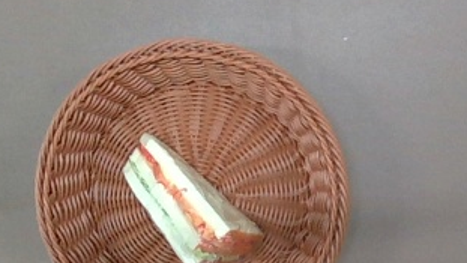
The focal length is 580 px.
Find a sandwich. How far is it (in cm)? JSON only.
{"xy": [188, 205], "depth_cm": 49.7}
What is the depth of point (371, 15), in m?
0.568
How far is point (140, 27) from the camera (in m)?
0.569
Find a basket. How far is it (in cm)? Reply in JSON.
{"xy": [90, 257], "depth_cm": 57.9}
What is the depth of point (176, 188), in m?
0.510
